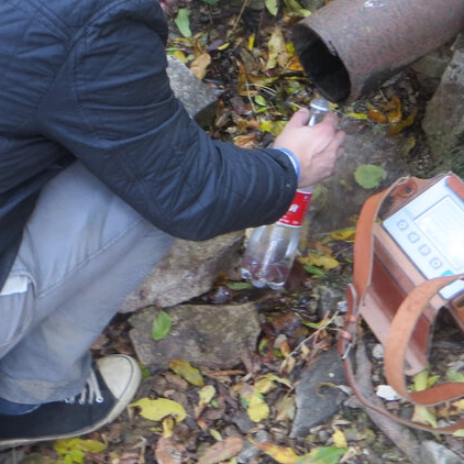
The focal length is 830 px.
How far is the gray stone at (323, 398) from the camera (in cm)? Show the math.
Edges: (343, 369), (291, 431)
Actual span ≈ 25.7 cm
Span in pixels = √((343 - 291)² + (431 - 369)²) = 81 px
Distance = focal length · actual span / span in pixels = 830 · 25.7 / 81 = 263.3 cm
